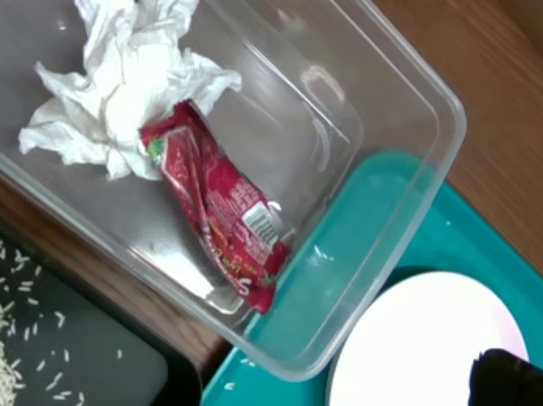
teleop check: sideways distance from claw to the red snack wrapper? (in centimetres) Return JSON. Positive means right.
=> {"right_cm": -0.4}
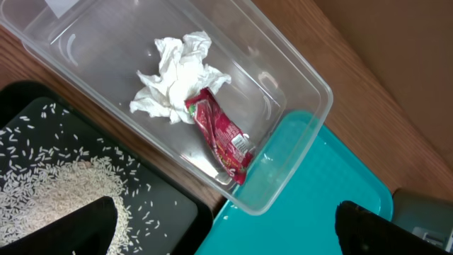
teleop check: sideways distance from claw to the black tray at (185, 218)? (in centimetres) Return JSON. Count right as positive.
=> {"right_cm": -5.8}
